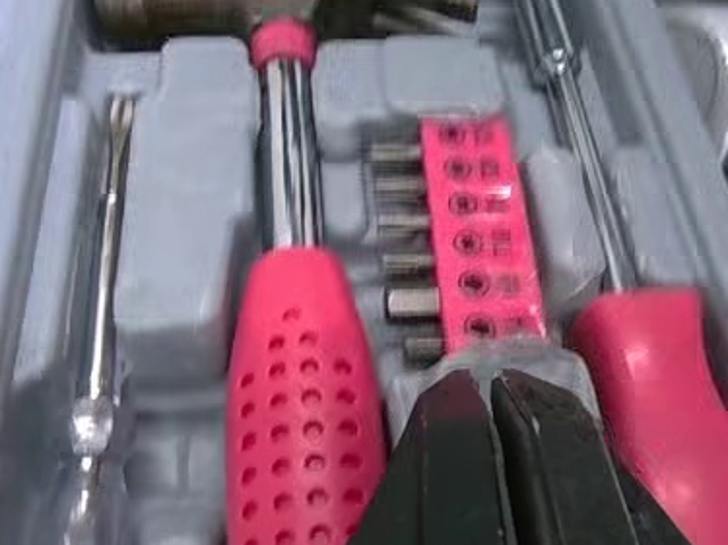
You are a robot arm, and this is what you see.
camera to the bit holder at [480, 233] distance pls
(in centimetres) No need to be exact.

12 centimetres

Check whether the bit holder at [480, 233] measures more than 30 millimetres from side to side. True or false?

false

